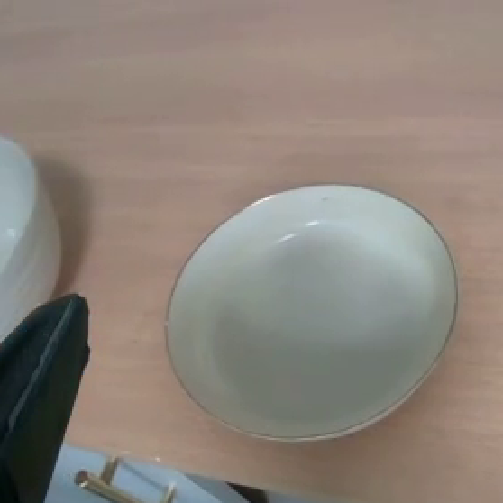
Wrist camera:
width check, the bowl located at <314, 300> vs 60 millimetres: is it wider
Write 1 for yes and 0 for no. 1
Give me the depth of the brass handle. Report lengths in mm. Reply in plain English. Somewhere near 394 millimetres.
